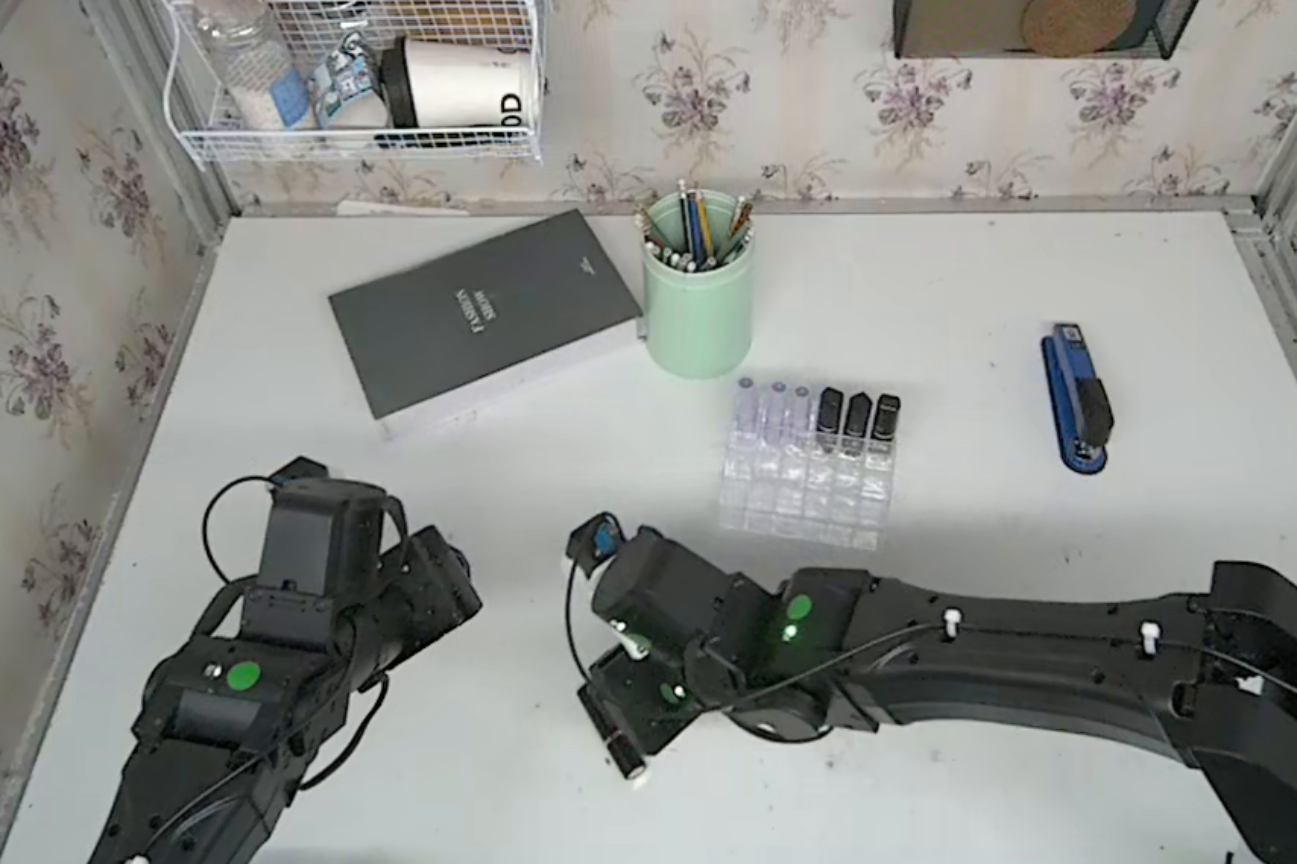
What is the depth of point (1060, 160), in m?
1.24
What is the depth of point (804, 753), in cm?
85.9
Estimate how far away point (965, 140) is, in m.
1.22
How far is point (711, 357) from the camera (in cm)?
108.9
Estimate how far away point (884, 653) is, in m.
0.56
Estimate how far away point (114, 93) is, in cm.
107.8
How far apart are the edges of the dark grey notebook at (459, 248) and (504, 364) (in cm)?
14.8
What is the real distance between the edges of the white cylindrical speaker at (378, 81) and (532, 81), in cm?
12.6
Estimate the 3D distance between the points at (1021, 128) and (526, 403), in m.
0.61
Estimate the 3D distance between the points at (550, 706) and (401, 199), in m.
0.62
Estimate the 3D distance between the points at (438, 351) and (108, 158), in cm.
36.7
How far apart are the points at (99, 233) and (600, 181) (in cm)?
50.0
